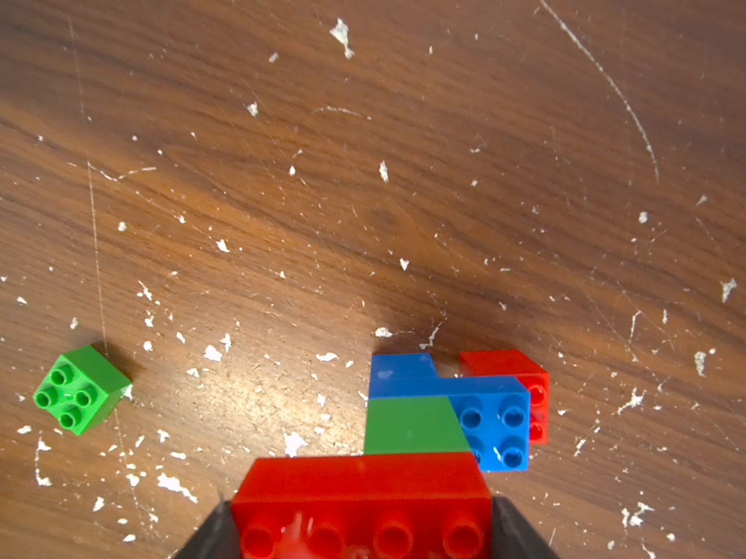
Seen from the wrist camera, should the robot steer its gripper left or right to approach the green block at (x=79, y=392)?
Left
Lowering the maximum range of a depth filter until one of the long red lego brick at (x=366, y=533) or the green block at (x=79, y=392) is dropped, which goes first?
The green block
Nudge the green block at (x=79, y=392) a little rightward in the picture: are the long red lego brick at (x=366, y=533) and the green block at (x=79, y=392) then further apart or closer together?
Closer together
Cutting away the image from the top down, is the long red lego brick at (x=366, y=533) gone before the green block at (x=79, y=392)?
No
